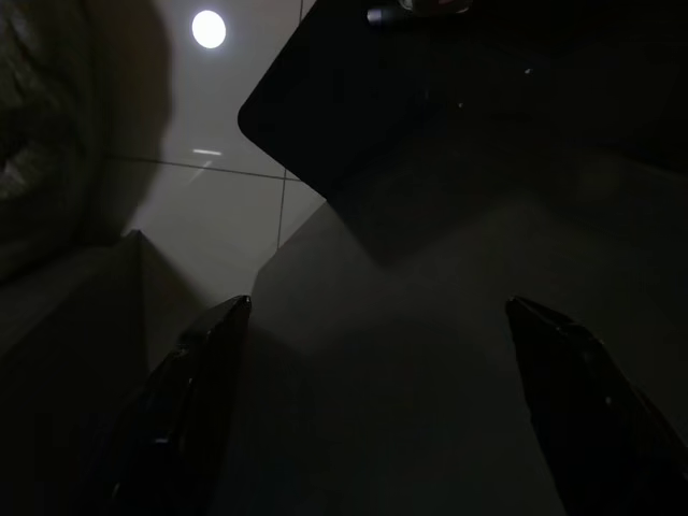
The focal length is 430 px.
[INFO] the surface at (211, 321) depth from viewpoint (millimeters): 92
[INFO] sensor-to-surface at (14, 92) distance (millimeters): 522
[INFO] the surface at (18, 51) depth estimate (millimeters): 517
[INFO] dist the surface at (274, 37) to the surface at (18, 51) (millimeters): 447
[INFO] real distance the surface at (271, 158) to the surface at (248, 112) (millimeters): 107
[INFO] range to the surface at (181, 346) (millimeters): 83
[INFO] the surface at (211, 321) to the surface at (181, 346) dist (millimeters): 10
